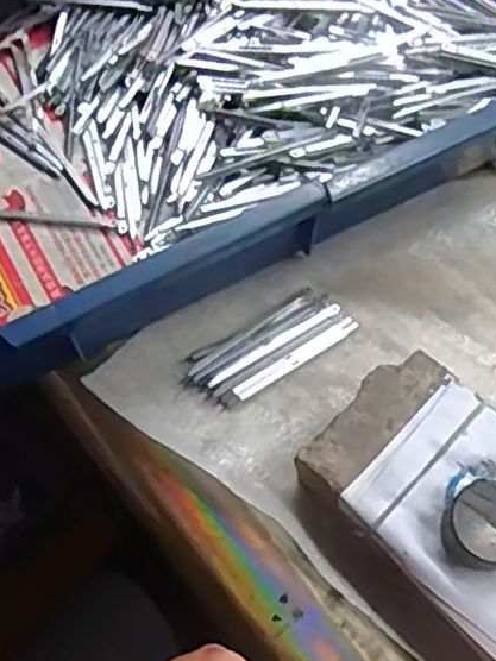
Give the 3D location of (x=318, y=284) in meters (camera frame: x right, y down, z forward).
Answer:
(0.041, -0.026, 0.456)

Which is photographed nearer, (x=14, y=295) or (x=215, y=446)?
(x=215, y=446)

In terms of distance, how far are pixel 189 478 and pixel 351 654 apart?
124 millimetres

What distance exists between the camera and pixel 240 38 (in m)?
0.494

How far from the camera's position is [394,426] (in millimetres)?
383

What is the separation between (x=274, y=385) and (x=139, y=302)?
0.091 m

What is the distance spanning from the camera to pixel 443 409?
0.384m

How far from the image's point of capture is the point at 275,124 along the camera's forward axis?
0.473 meters

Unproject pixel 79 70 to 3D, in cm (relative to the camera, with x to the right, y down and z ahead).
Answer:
(-10.9, -16.6, 50.8)

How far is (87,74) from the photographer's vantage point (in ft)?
1.660

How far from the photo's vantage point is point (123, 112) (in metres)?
0.493

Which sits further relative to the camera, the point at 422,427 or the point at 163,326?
the point at 163,326

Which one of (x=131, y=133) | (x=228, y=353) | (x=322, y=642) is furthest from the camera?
(x=131, y=133)

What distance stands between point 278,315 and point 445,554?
0.165 m

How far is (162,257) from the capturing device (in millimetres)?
385

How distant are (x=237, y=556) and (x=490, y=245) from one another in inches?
8.96

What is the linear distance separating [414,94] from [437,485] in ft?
0.785

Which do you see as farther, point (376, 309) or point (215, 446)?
point (376, 309)

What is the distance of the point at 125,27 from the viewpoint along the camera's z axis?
51.2cm

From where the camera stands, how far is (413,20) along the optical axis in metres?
0.493

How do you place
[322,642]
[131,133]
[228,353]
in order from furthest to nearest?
[131,133] > [228,353] > [322,642]

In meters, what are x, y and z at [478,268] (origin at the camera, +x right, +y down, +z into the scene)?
(0.133, -0.035, 0.448)

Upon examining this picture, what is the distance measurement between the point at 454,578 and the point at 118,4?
1.358 feet
